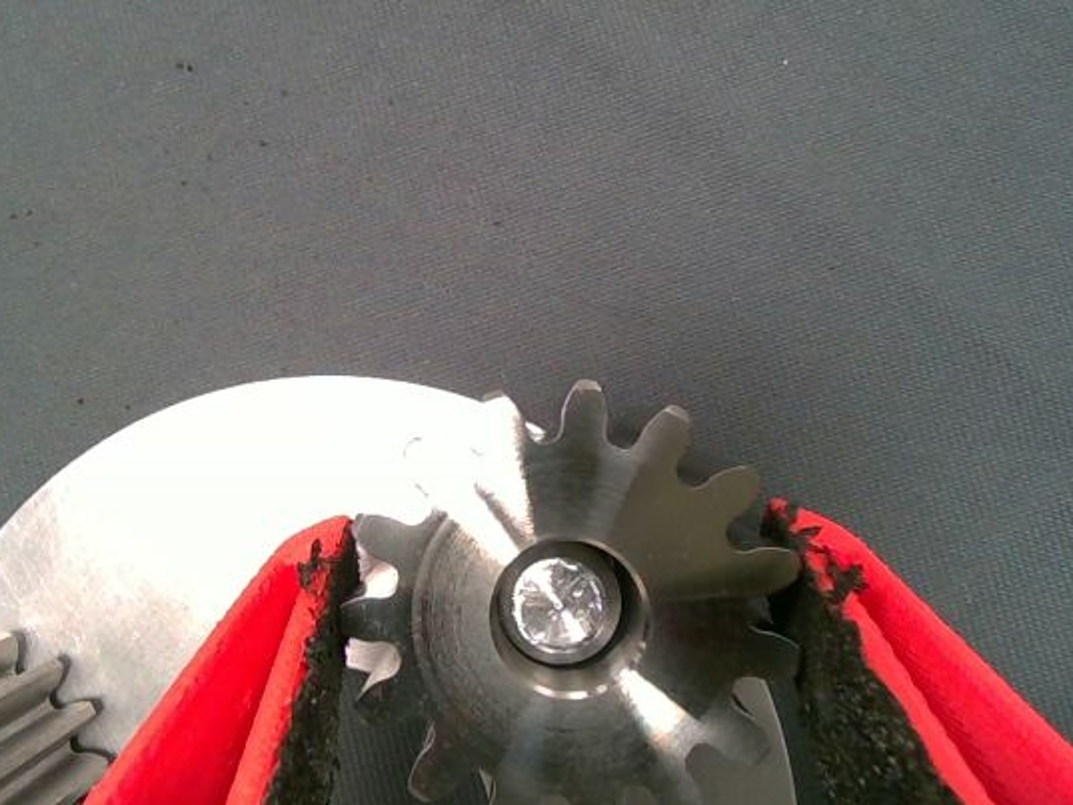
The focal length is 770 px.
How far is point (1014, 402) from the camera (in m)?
0.12
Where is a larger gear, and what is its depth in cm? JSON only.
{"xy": [580, 728], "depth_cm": 7.7}
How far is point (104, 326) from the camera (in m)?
0.13
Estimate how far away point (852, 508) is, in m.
0.12
